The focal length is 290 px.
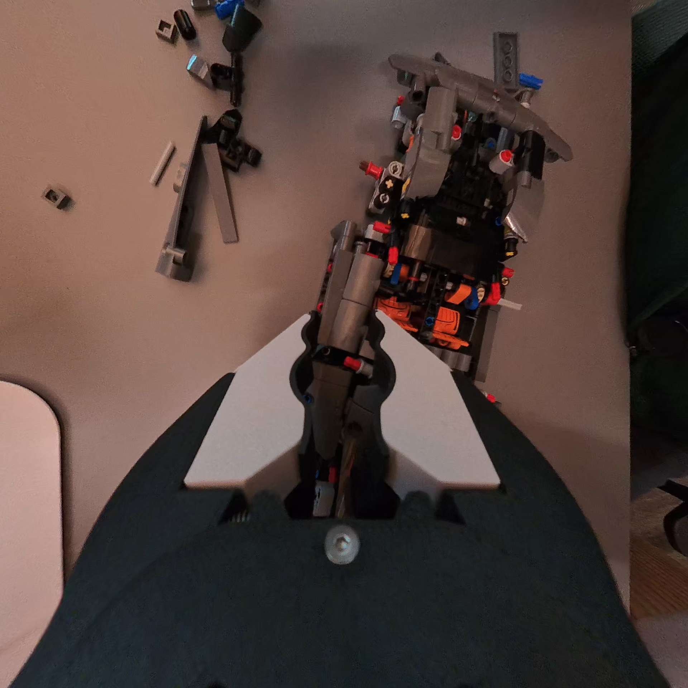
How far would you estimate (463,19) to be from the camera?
17.5cm

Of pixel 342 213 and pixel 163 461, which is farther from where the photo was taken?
pixel 342 213

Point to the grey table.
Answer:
(297, 186)

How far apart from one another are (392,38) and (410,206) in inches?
4.49

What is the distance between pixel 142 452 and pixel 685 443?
478 mm

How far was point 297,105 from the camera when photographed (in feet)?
0.54

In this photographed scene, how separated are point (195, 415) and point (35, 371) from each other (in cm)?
14.7

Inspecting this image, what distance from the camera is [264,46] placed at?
157 mm

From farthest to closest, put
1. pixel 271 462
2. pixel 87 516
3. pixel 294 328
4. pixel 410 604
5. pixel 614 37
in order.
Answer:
1. pixel 614 37
2. pixel 87 516
3. pixel 294 328
4. pixel 271 462
5. pixel 410 604

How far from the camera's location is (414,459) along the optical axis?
0.07 m

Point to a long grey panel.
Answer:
(182, 208)

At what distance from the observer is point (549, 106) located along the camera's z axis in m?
0.19

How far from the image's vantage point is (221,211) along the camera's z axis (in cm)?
15.9

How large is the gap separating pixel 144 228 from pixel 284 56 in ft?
0.40

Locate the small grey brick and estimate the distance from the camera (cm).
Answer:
(57, 197), 14.6 cm

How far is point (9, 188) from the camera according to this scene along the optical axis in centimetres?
14.3

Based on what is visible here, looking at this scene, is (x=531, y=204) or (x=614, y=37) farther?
(x=614, y=37)

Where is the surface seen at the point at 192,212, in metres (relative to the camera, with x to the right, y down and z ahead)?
(-0.083, -0.072, 0.158)

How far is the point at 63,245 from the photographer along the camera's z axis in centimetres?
15.1

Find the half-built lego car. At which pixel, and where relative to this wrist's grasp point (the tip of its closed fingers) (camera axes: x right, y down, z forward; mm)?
(447, 208), offset (53, -54, -4)

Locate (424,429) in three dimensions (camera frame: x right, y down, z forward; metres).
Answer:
(0.021, 0.022, 0.074)
